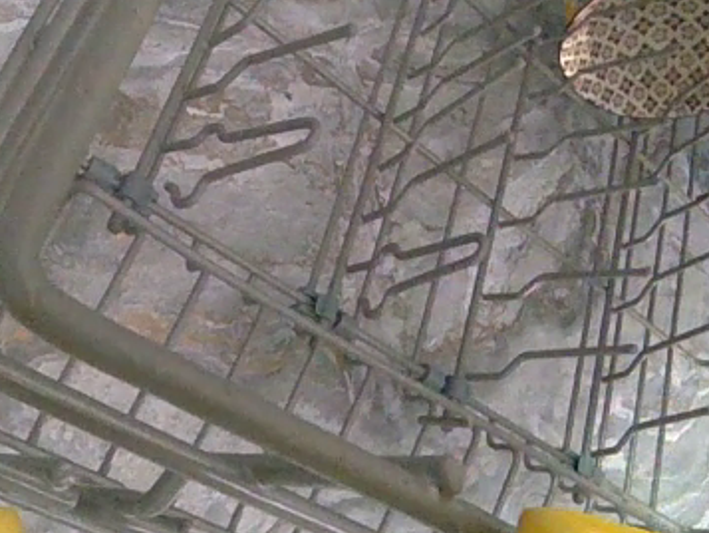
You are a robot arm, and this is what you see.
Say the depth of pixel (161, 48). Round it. 14 inches
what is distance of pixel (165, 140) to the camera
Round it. 14 inches
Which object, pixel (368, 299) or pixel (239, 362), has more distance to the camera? Pixel (368, 299)
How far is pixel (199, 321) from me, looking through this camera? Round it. 14 inches
